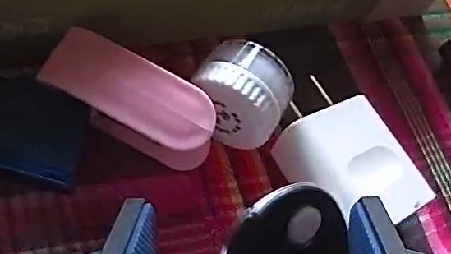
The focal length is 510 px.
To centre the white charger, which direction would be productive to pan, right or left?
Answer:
right
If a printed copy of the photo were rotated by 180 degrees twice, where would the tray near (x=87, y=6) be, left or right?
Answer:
left
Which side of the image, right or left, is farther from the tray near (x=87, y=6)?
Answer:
right
